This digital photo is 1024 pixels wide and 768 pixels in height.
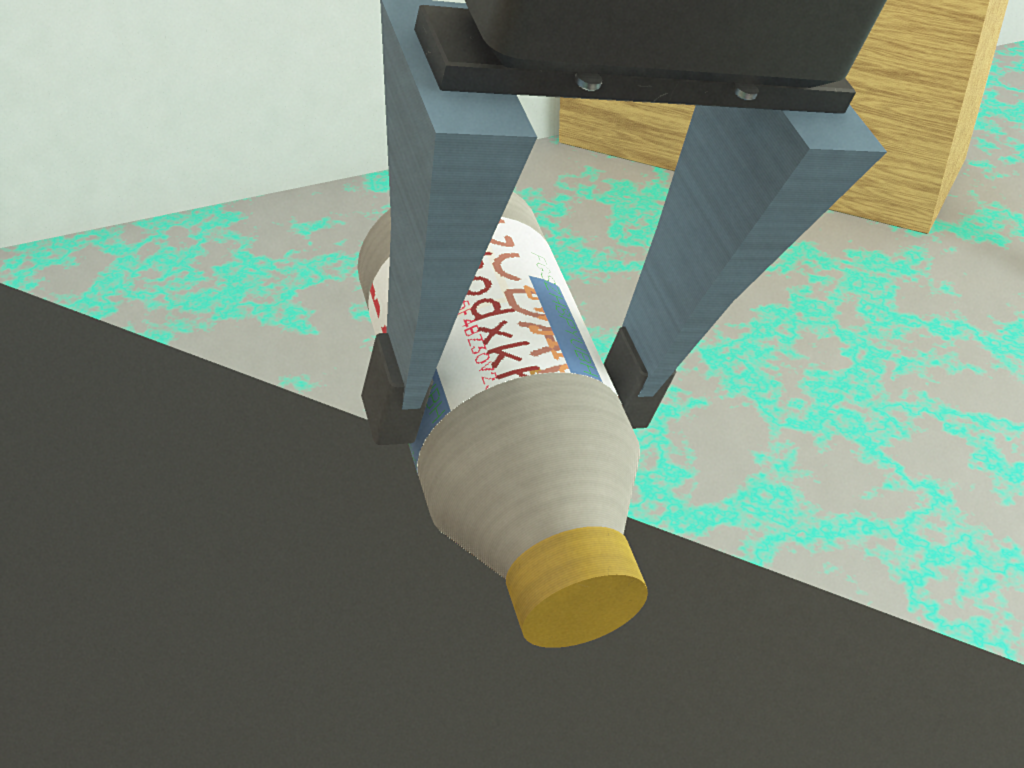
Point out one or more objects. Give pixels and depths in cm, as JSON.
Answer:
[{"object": "bottle", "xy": [526, 438], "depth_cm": 26.3}]

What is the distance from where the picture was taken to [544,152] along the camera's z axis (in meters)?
2.234

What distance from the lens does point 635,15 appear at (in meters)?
0.200

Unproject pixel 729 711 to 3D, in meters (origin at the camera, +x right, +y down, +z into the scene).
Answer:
(0.095, 0.143, 0.505)

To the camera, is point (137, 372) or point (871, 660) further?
point (137, 372)

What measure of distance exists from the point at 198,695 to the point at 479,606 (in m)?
0.133

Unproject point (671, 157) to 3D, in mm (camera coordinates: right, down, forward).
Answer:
(297, -422, 2157)

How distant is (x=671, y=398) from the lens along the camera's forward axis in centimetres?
165.7

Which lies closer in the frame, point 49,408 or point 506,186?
point 506,186

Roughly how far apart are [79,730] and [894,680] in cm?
35.8

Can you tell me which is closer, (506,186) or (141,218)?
(506,186)

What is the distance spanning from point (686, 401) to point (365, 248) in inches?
53.69

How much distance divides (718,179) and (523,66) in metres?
0.068

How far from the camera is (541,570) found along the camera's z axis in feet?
0.836

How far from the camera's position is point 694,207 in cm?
26.6

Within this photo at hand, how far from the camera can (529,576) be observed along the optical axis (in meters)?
0.256

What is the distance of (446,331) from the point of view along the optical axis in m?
0.250

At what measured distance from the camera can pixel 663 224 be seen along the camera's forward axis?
0.918 ft
